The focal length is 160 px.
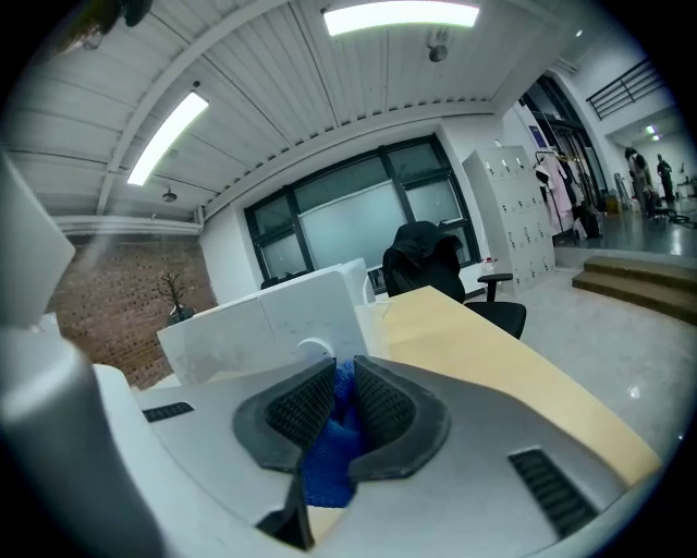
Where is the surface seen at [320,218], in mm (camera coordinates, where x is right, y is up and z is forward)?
(-397, 968, 2675)

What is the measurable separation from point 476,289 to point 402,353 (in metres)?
2.402

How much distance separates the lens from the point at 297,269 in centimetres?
284.2

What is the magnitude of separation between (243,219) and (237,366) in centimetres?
328.0

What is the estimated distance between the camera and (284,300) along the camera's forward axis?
16.2cm

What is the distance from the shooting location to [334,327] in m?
0.154

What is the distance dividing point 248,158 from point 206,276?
2357 millimetres

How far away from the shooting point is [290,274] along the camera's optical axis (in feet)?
9.356

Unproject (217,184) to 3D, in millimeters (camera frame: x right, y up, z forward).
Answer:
(-2120, 1526, 2145)

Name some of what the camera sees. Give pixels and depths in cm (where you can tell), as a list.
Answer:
- glazed wall [358, 229]: 259.0 cm
- black office chair [436, 256]: 105.3 cm
- bunched blue cloth [330, 443]
- brick wall [98, 293]

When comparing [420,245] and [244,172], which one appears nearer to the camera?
[420,245]

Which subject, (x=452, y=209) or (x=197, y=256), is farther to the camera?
(x=197, y=256)

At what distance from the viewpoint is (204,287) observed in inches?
104.47

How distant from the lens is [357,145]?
2116 millimetres

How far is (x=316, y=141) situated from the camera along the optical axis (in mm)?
2047

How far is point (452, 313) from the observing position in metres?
0.481

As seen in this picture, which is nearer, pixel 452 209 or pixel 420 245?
pixel 420 245

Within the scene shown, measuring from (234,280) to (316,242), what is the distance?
166.0cm
